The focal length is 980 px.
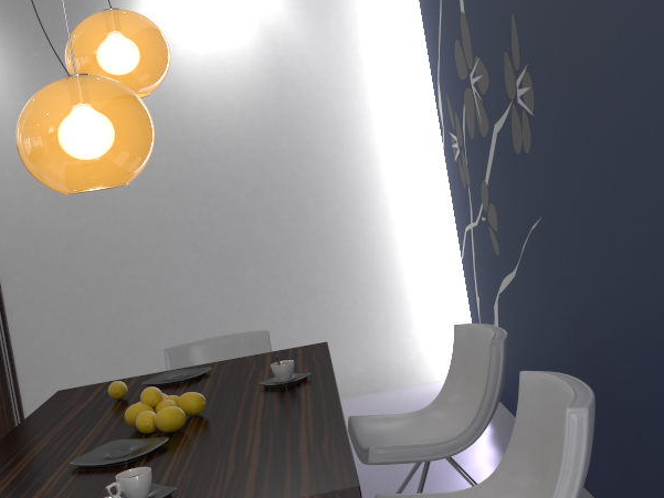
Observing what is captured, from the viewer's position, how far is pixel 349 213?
6.58 meters

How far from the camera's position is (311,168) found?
21.5 feet

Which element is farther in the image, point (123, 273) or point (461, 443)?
point (123, 273)

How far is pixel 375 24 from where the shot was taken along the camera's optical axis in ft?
21.4

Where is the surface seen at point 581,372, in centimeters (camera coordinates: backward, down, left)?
(-383, 49, -98)

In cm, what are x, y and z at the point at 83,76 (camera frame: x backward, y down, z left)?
(-260, -45, 65)

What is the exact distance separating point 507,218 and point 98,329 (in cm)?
310

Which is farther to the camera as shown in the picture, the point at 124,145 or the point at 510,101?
the point at 510,101

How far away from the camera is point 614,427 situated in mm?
3511

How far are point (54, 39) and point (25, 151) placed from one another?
4166mm

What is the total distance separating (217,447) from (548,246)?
1850 millimetres

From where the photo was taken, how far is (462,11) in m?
4.90

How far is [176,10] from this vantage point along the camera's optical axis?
6461 mm

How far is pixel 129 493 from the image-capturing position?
7.53 feet

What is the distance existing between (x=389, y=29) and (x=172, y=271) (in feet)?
7.10

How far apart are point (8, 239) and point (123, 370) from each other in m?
1.13

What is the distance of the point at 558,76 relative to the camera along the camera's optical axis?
3.43 m

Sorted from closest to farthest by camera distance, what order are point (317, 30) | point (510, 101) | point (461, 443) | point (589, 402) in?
point (589, 402), point (461, 443), point (510, 101), point (317, 30)

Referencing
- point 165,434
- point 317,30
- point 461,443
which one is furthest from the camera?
point 317,30

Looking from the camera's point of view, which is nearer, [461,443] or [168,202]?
[461,443]

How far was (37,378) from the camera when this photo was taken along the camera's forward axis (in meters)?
6.57

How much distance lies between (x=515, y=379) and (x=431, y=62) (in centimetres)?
213

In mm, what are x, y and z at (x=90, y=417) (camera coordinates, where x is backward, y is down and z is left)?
(-3446, 577, 826)
